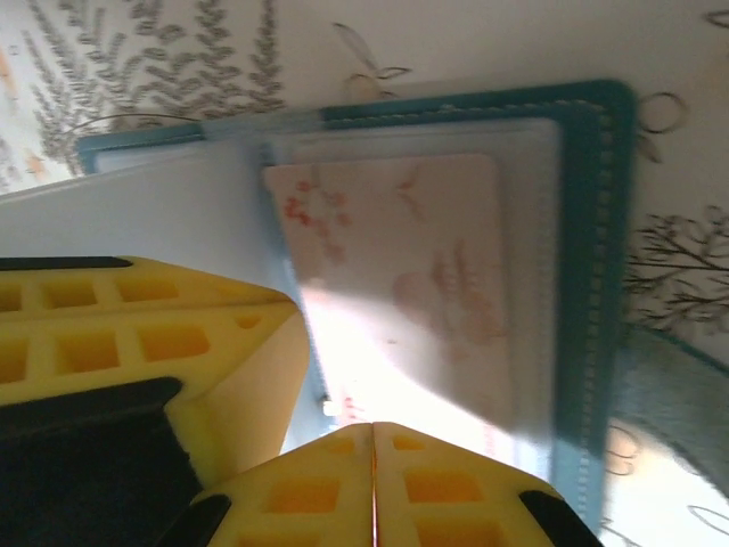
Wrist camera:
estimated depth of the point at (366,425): 8.8 cm
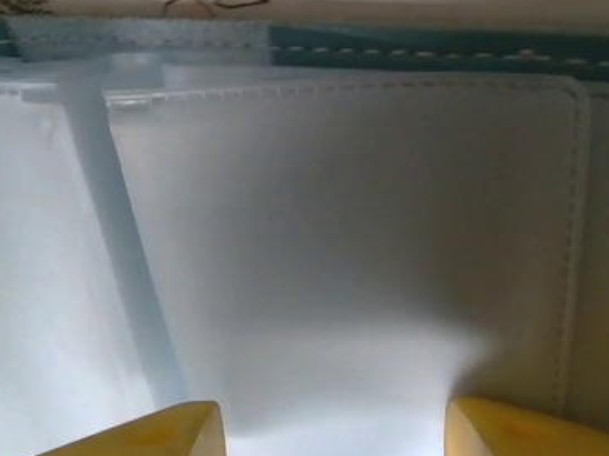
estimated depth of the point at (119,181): 8.6 cm
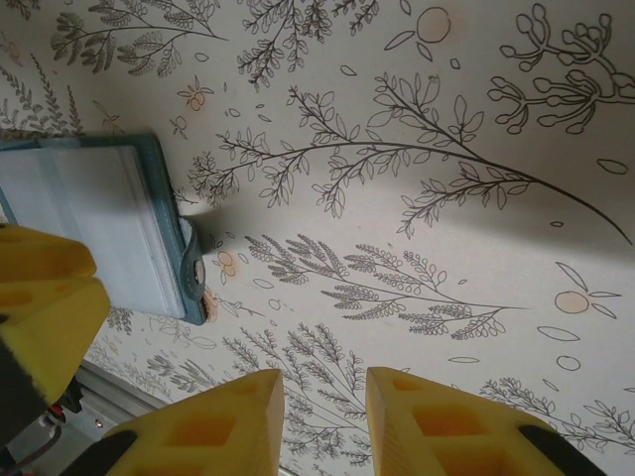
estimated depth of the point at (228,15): 13.3 cm
